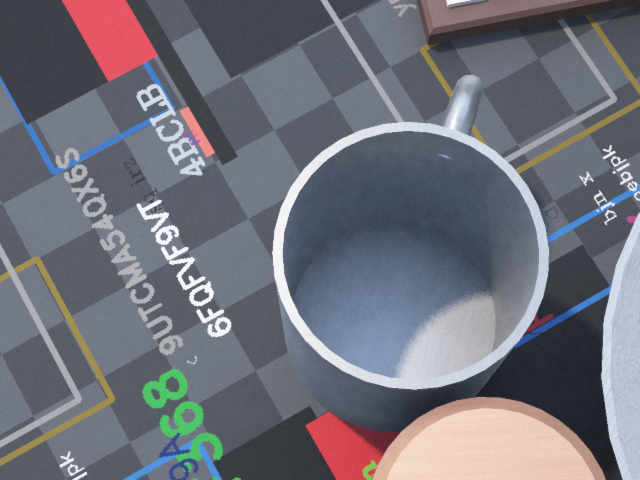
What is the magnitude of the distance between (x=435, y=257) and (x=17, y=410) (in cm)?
17.3

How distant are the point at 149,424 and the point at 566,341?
0.540 ft

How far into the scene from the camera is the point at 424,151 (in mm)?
426

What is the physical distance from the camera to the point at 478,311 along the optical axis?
501 millimetres

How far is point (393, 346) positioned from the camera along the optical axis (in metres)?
0.498

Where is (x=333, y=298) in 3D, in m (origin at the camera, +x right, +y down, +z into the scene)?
(0.005, 0.023, 0.503)

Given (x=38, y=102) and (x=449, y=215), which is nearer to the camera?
(x=449, y=215)

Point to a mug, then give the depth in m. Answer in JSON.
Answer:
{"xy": [407, 267], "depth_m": 0.506}

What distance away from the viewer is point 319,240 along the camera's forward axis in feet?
1.606

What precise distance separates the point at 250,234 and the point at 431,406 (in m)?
0.120

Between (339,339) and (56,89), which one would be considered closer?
(339,339)

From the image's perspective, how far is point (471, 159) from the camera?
0.417 metres

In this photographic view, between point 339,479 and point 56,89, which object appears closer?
point 339,479

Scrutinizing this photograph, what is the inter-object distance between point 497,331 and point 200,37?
0.569 ft

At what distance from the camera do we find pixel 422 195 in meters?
0.472

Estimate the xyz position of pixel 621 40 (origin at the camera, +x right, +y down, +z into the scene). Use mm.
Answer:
(125, -83, 535)

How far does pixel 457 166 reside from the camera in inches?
16.91

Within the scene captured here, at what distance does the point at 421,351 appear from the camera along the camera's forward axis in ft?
1.631
